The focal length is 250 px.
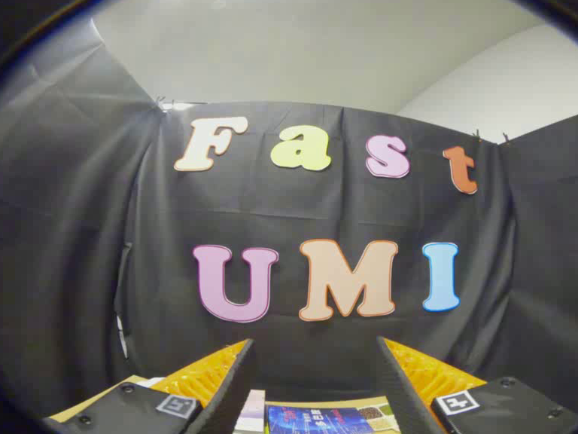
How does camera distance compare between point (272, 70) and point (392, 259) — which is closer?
point (392, 259)

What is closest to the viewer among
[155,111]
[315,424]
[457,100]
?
[315,424]

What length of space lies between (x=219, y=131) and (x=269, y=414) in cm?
121.2

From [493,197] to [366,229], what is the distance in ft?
2.418

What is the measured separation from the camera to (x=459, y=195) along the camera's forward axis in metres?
0.940

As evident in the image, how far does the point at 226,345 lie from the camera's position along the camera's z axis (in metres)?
0.766

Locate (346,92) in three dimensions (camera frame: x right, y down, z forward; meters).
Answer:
(0.498, -1.412, 2.078)

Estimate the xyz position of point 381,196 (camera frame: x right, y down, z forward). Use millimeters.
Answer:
(361, -102, 932)

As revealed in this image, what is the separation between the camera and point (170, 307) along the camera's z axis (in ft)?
2.636

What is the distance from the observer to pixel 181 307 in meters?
0.807

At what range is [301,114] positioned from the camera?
1076mm

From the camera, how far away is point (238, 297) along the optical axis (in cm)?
82.1

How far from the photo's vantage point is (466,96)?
130.3 cm

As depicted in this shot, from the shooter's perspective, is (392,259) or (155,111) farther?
(155,111)

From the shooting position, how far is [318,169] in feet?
3.182

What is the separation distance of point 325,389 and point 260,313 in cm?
42.8

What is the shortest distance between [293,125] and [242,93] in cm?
146.3

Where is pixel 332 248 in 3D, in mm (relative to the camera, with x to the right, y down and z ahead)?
(153, 126, 860)

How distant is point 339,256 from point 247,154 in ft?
1.943

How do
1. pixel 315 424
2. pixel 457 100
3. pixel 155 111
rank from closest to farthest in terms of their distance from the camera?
pixel 315 424
pixel 155 111
pixel 457 100

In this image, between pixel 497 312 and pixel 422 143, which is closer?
pixel 497 312

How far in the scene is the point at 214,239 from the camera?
0.880 meters

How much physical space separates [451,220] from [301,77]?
1888 mm
